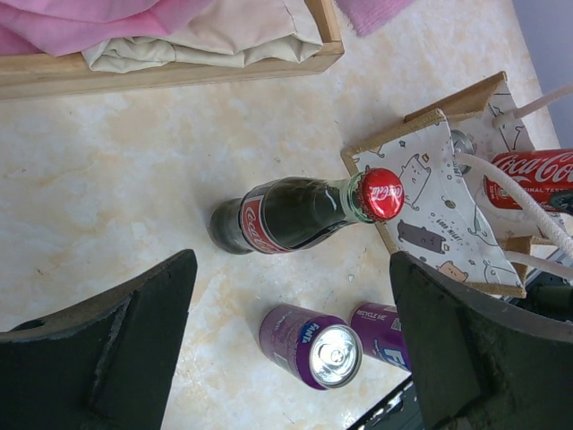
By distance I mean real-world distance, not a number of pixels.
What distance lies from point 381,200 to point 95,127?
0.300 m

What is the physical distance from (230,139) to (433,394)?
0.348m

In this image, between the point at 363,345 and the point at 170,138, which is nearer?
the point at 170,138

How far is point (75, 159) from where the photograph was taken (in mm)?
329

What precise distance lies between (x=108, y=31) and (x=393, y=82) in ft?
1.303

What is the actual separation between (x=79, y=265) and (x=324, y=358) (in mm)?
239

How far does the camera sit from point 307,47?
35.3 centimetres

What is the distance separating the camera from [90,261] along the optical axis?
32.6cm

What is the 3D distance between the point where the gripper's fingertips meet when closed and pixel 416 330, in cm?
5.6

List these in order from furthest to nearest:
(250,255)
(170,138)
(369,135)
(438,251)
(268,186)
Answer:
(369,135) > (438,251) > (250,255) > (170,138) > (268,186)

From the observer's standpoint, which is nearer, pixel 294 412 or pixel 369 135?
pixel 294 412

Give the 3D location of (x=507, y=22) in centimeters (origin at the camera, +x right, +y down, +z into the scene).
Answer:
(42.4, -37.8, 67.8)

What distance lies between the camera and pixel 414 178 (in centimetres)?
38.1

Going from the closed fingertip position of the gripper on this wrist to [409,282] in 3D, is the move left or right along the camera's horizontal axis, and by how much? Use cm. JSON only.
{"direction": "right", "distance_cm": 4.1}

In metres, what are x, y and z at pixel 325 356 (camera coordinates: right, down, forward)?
(0.029, 0.121, 0.298)

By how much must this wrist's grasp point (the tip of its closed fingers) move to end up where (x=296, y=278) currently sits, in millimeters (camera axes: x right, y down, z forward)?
(6, 56, 271)

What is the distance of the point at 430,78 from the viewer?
0.562m

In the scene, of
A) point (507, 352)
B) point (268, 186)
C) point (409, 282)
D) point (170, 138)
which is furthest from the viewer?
point (170, 138)

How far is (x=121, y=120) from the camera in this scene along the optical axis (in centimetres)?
35.1

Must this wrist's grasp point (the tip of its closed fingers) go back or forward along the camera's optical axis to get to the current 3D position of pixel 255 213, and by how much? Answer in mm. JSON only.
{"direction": "forward", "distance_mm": 109}

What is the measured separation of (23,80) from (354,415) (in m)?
0.494

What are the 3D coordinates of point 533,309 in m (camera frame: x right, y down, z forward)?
(0.417, 0.162, 0.595)

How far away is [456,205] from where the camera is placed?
35.5 cm

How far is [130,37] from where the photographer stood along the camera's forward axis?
0.285m

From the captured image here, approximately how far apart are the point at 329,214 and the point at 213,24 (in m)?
0.227

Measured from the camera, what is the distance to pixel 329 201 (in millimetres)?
205

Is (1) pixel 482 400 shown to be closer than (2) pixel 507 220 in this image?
Yes
